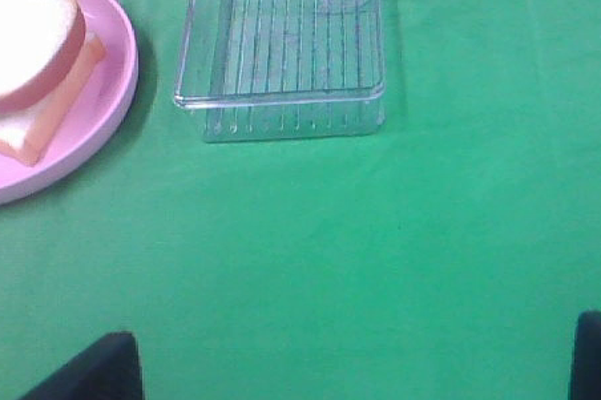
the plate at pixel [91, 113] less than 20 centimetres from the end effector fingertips no
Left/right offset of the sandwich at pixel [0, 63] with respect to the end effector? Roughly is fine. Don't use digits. left: twenty-one centimetres
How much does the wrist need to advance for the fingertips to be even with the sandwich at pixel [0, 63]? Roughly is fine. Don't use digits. thirty-three centimetres
